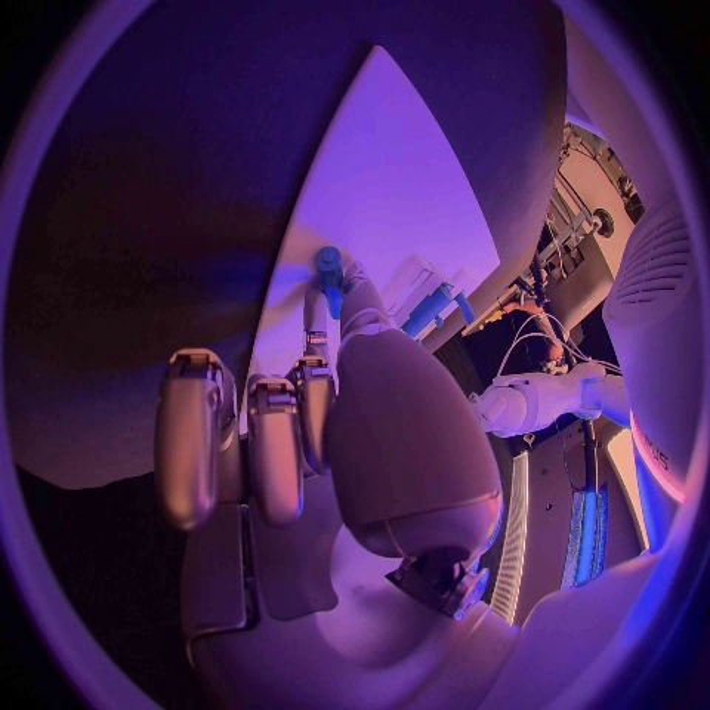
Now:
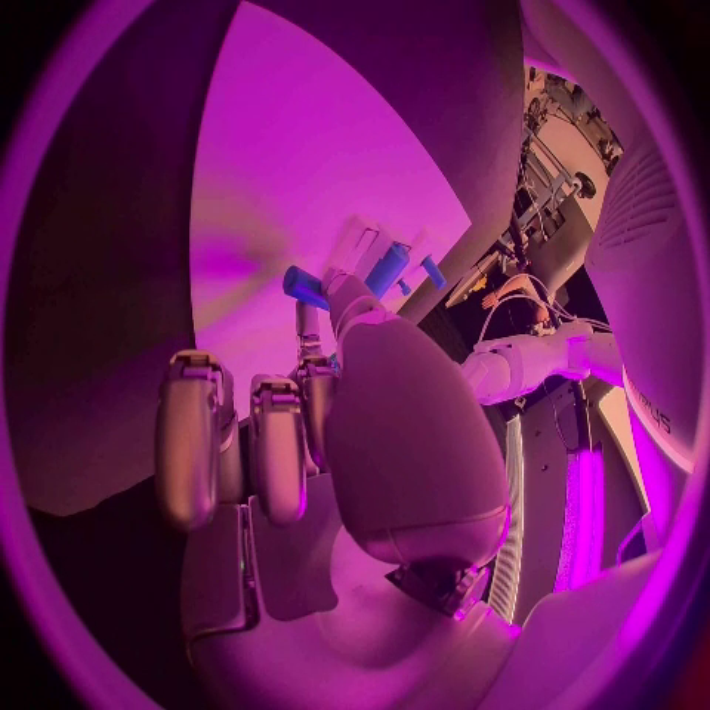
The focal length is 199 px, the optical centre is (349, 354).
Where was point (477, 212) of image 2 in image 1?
[506, 253]
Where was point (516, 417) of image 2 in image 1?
[524, 454]
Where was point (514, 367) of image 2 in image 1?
[530, 403]
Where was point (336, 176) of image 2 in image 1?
[408, 221]
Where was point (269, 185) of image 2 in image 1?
[357, 221]
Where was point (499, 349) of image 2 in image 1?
[516, 385]
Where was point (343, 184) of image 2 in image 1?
[412, 228]
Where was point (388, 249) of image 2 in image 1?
[436, 288]
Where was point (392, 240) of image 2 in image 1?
[441, 280]
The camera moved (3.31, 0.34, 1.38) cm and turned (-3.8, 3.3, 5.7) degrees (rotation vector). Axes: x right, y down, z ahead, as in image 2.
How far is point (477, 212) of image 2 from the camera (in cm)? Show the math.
Match in image 1: (506, 253)
Lens distortion: too large to triangulate
Depth ≈ 27.3 cm
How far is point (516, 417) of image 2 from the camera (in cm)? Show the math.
Match in image 1: (524, 454)
Lens distortion: too large to triangulate
Depth ≈ 236.7 cm
